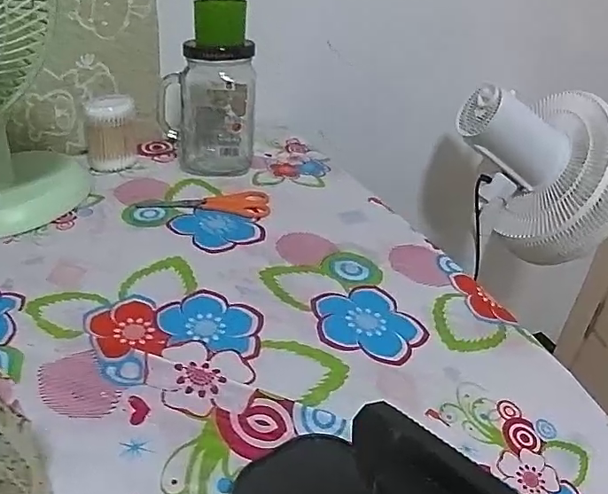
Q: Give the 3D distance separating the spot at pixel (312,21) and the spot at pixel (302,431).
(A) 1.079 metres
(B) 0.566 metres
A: (B) 0.566 metres
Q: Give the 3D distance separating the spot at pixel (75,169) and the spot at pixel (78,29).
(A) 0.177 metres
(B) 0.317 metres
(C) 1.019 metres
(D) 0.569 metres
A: (A) 0.177 metres
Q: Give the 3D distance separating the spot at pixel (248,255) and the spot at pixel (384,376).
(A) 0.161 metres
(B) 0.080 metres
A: (A) 0.161 metres
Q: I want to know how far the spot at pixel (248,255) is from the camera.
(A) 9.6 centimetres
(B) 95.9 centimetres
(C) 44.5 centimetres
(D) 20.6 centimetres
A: (C) 44.5 centimetres
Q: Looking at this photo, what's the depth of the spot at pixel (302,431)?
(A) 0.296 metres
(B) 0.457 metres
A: (A) 0.296 metres
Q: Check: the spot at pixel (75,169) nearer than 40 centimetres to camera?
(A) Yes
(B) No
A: (B) No
